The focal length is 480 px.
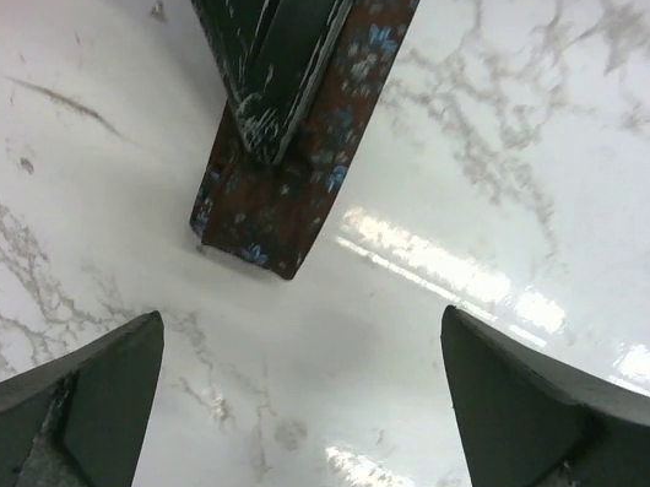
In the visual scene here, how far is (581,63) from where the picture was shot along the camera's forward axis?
8.88 inches

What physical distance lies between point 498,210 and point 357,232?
6.4 centimetres

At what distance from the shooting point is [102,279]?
19.3 centimetres

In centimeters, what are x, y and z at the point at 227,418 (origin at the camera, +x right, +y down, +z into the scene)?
(-4.0, 7.2, 19.4)

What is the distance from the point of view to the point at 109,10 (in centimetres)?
20.4

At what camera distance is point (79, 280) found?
19.2cm

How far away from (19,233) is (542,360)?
19.5 centimetres

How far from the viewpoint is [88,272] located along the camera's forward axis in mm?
193

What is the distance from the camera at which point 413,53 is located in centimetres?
21.7

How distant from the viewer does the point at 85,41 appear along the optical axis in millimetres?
202

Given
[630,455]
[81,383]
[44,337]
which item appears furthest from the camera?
[44,337]

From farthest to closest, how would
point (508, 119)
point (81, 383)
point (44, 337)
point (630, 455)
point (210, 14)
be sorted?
point (508, 119) → point (44, 337) → point (210, 14) → point (81, 383) → point (630, 455)

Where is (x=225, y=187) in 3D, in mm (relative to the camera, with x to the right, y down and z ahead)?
(-39, -22, 186)

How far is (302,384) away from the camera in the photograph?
0.651 feet

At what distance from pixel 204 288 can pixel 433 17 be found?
15.6cm

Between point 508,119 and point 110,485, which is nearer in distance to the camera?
point 110,485

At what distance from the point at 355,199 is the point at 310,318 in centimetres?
5.4

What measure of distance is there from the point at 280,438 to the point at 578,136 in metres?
0.187

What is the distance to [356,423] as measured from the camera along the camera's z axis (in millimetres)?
199

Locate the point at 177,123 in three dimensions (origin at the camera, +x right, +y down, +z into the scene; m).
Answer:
(-0.062, -0.050, 0.203)

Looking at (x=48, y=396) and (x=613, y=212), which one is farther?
(x=613, y=212)

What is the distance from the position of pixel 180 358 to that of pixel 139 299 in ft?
0.097

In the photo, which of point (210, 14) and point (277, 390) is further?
point (277, 390)
